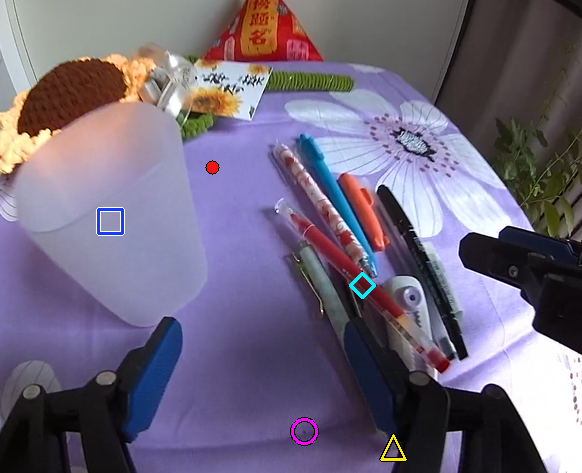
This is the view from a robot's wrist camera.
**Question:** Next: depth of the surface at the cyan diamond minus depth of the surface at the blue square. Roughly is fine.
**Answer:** 3 in

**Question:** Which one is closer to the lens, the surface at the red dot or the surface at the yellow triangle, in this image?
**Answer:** The surface at the yellow triangle

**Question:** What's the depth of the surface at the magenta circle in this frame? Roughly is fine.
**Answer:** 5 in

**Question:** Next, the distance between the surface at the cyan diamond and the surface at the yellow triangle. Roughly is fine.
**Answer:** 4 in

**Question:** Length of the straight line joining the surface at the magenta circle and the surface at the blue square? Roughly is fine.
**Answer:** 5 in

